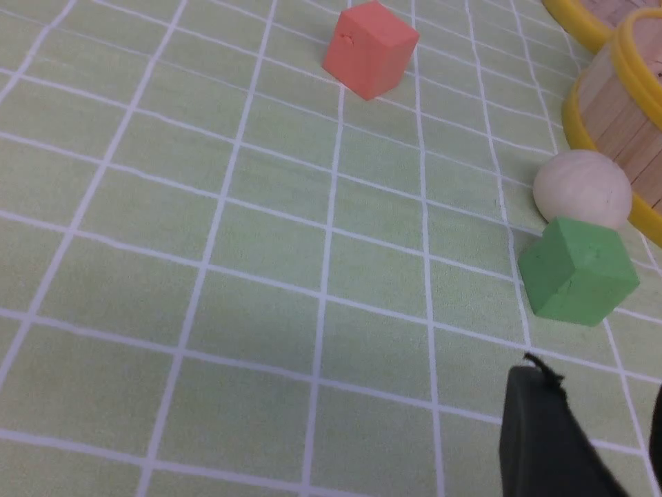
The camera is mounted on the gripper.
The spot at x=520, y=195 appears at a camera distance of 34.4 centimeters.
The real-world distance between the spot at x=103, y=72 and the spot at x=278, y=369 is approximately 16.8 centimeters.
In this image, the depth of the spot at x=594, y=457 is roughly 8.1 centimeters.
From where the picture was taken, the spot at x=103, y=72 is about 29.5 centimeters away.
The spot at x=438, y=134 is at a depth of 35.7 centimeters.
